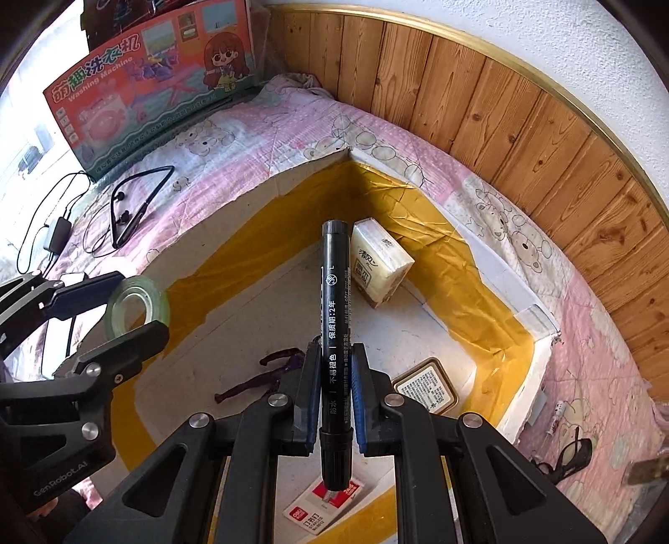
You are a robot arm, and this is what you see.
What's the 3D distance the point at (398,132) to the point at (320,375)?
16.8 inches

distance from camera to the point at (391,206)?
8.0 inches

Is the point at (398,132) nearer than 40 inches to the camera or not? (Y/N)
Y

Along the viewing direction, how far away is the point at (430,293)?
9.2 inches

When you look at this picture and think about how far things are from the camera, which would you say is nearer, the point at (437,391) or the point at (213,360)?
the point at (437,391)

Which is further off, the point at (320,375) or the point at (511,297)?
the point at (511,297)

